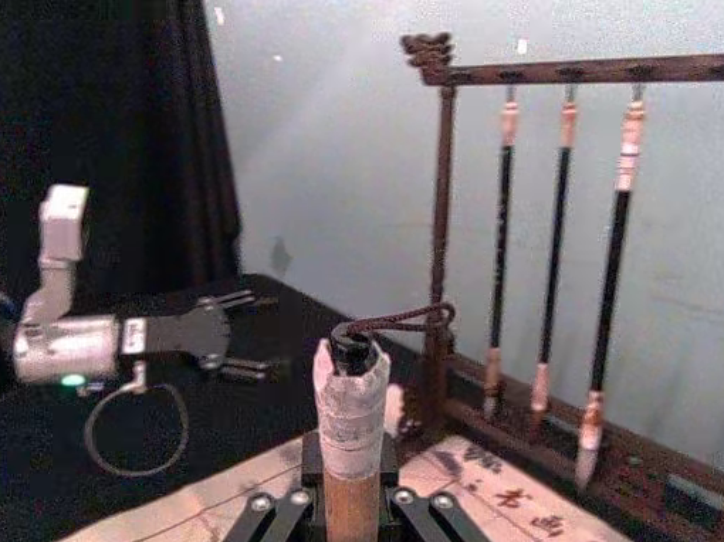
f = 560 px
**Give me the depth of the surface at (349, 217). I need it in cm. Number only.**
79.4

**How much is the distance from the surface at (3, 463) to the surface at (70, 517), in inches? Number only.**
4.9

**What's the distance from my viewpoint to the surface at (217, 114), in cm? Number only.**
101.4

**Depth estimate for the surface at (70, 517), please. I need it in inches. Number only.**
18.1

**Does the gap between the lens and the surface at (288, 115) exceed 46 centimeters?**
yes

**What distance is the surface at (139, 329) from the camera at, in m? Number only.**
0.484

